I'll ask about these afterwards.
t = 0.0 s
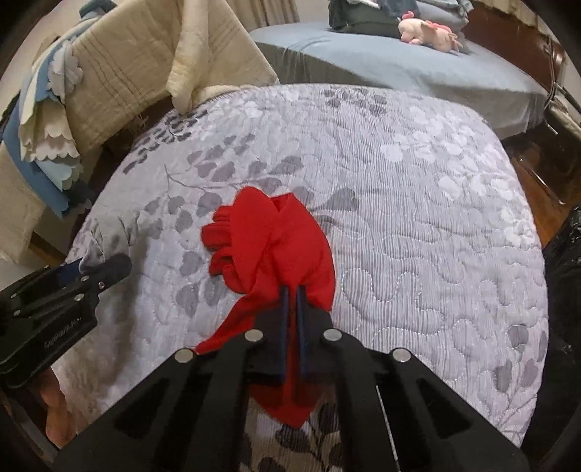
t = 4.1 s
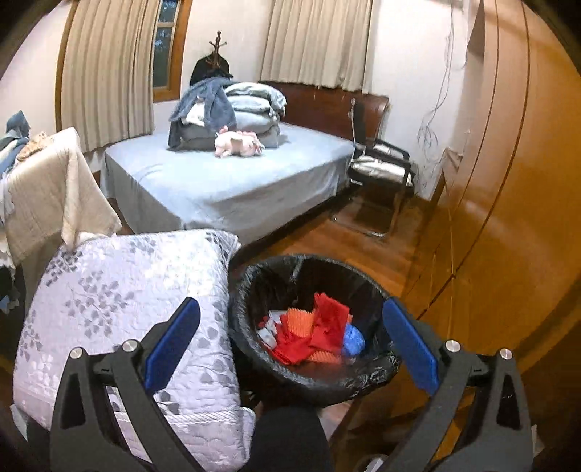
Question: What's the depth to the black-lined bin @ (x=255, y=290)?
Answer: about 43.4cm

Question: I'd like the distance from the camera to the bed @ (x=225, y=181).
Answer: about 95.3cm

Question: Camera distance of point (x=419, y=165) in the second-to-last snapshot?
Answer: about 17.1cm

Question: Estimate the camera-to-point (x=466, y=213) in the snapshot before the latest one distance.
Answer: about 13.9cm

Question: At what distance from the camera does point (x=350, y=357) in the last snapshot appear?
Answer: about 42.1cm

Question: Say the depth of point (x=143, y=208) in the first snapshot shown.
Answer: about 20.6cm

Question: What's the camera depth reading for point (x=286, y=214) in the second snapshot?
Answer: about 128.5cm

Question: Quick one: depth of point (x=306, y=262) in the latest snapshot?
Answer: about 52.9cm

